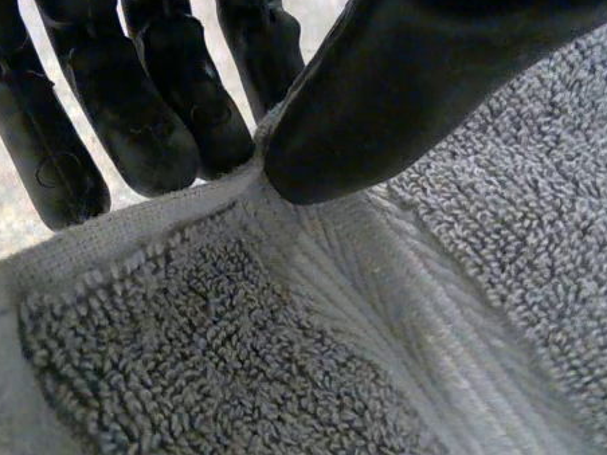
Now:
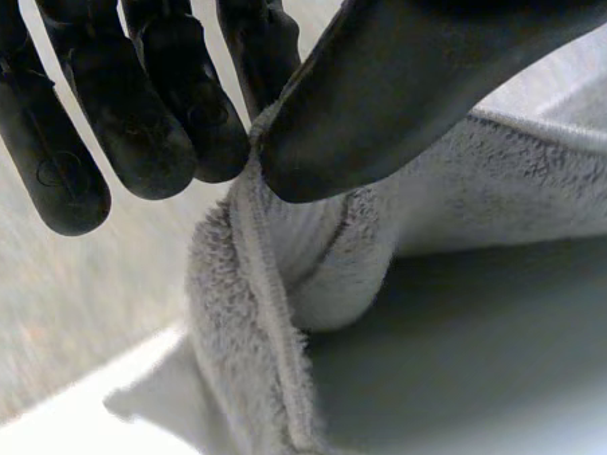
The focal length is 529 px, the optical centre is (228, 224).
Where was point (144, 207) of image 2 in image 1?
hidden
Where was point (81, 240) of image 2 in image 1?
hidden
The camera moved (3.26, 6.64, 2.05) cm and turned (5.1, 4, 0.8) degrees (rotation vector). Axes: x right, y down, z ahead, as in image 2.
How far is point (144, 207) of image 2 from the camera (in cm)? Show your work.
In image 1: hidden, so can't triangulate
Depth ≈ 55.6 cm
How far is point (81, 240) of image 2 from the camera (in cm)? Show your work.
In image 1: hidden, so can't triangulate
Depth ≈ 53.1 cm
